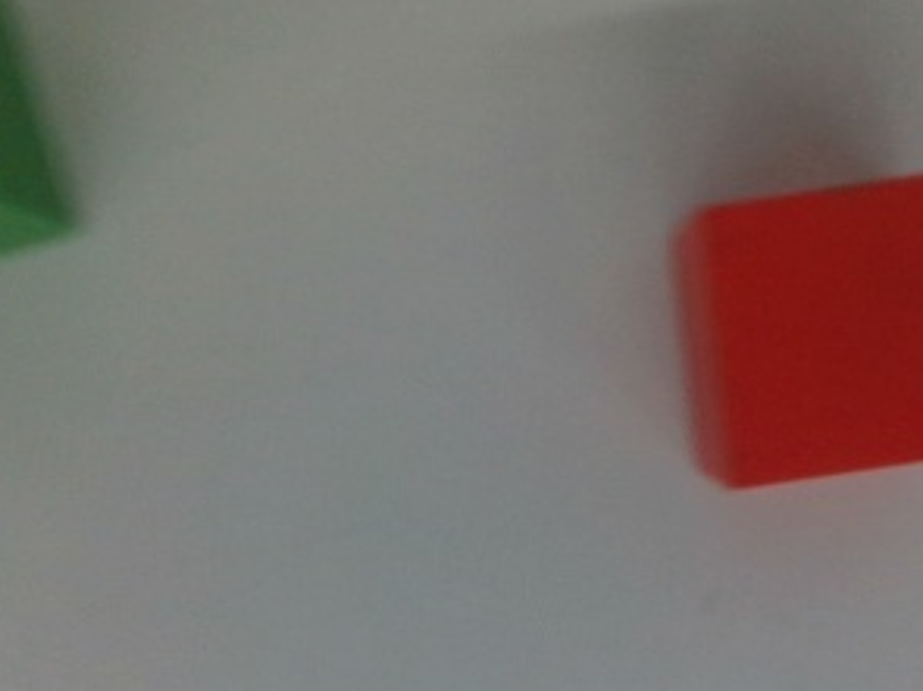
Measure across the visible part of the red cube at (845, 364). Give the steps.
Real span ≈ 4.9 cm
Edge pixels: (822, 190), (860, 472)
Span in pixels = √((860 - 822)² + (472 - 190)²) = 285 px
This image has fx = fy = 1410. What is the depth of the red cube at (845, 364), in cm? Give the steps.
Depth = focal length × real span / span in pixels = 1410 × 4.9 / 285 = 24.2 cm
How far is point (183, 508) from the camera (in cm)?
28.7
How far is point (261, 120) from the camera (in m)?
0.278
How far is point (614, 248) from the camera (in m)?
0.285
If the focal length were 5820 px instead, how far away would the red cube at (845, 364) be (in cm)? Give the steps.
Depth = focal length × real span / span in pixels = 5820 × 4.9 / 285 = 100.1 cm
